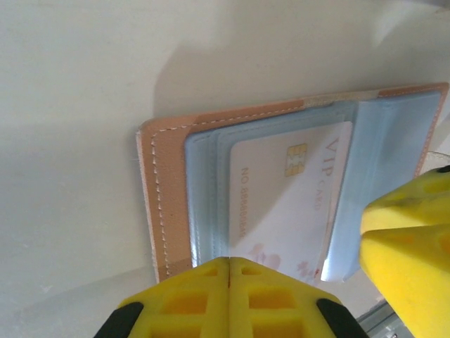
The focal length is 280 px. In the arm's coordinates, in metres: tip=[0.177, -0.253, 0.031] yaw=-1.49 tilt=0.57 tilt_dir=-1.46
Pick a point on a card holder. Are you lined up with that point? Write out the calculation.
Card holder: pixel (169, 198)
Going straight down, the gripper lands at: (220, 260)
Offset right in the picture: about -0.015 m
Offset up in the picture: about 0.029 m
Picture right, in the arm's axes = (cos(yaw), sin(yaw)) = (cos(-1.49), sin(-1.49)) = (0.081, -0.997)
Picture up, in the arm's axes = (-sin(yaw), cos(yaw)) = (0.997, 0.081)
Move = offset right * picture right + offset up * picture up = -0.015 * (0.081, -0.997) + 0.029 * (0.997, 0.081) = (0.028, 0.017) m
Goal = tip + move = (0.177, -0.253) + (0.028, 0.017) = (0.205, -0.236) m
Distance to move = sqrt(0.028^2 + 0.017^2) = 0.033 m
Lined up (within 0.02 m)? 0.033 >= 0.02, so no
